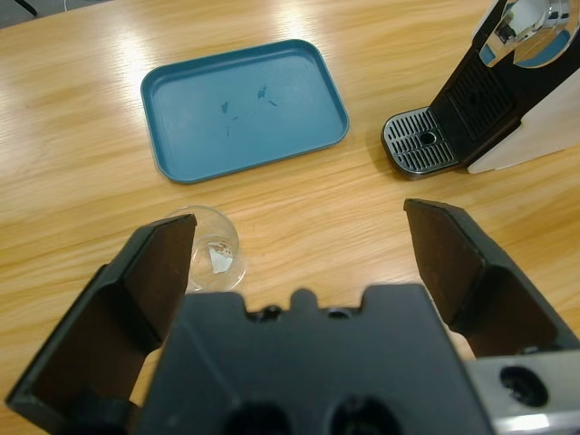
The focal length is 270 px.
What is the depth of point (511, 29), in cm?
19.1
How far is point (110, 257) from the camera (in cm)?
28.8
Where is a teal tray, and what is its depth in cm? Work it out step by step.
Location: (244, 106)
Opposite edges: (149, 131), (334, 86)
Size in the image = √((334 - 149)² + (131 - 86)²) = 190 px
True size ≈ 24.1 cm
Distance = focal length × true size / size in the image = 270 × 24.1 / 190 = 34.2 cm
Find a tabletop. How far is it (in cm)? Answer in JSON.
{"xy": [72, 154], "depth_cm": 31.8}
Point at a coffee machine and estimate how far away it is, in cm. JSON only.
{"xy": [536, 99], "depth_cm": 21.6}
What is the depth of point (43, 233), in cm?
29.1
